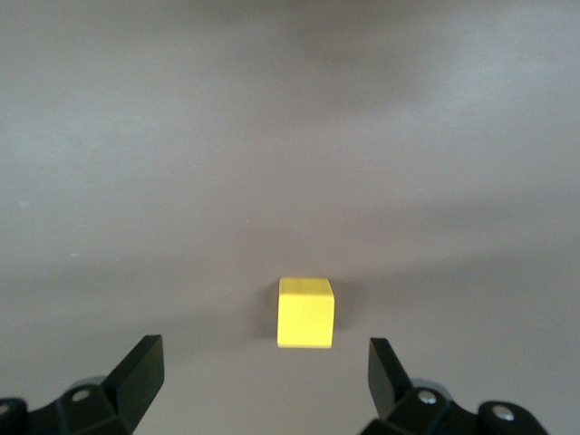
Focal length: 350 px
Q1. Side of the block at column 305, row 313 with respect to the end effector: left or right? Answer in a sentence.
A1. To grasp the block at column 305, row 313, the jaws have to slide right.

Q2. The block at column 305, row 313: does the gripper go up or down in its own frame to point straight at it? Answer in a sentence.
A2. In the gripper frame, the vertical direction toward the block at column 305, row 313 is down.

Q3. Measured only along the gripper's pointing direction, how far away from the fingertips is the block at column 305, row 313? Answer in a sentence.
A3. Depth-wise, along the approach, the block at column 305, row 313 lies in front of the fingers by 5.6 inches.

